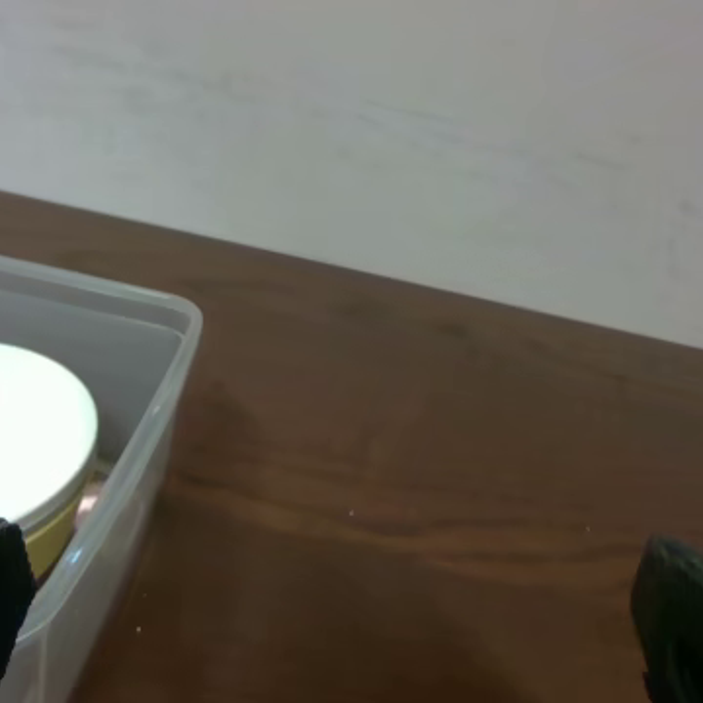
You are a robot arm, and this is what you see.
1. left or right of the gripper, the yellow bowl at [47, 539]?
left
2. How much further along its pointing direction must the tool tip go to reach the level of the yellow bowl at [47, 539]?
around 0.104 meters
